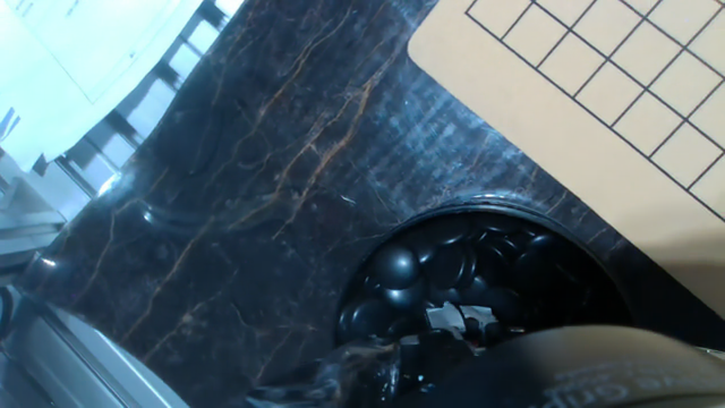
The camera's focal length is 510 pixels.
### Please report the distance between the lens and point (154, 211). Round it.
31 centimeters

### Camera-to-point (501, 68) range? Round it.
26 centimeters

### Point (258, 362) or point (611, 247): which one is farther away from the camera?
Point (258, 362)

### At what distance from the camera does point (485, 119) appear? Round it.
26 centimeters

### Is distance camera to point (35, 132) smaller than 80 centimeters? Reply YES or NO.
YES

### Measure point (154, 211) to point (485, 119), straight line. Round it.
20 centimeters

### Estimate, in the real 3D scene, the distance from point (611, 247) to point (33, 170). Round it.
35 centimeters

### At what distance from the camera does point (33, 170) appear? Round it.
34 centimeters

